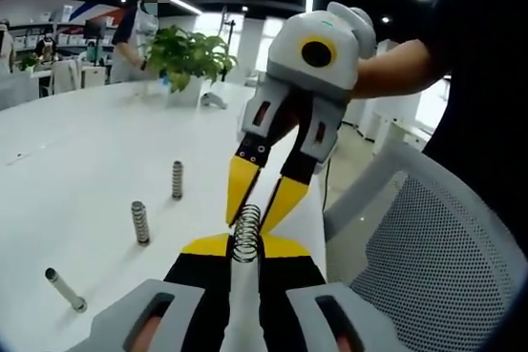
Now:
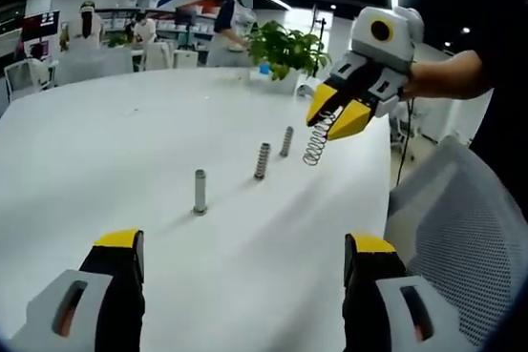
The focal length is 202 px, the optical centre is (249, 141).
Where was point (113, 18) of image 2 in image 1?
[26, 36]
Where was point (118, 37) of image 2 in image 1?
[29, 57]
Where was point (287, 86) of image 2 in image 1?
[190, 97]
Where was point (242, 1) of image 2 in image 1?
[145, 8]
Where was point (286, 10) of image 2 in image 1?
[197, 15]
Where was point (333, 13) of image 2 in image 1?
[244, 15]
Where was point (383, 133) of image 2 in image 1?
hidden
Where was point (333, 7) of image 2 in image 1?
[245, 8]
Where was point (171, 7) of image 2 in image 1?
[82, 20]
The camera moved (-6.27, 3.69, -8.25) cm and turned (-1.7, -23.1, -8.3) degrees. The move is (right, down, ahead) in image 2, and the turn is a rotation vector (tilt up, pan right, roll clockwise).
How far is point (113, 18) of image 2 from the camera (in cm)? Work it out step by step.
In image 1: (26, 36)
Lens distortion: too large to triangulate
Estimated depth ~ 323.0 cm
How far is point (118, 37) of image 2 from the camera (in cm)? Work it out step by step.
In image 1: (29, 57)
Lens distortion: too large to triangulate
Estimated depth ~ 262.5 cm
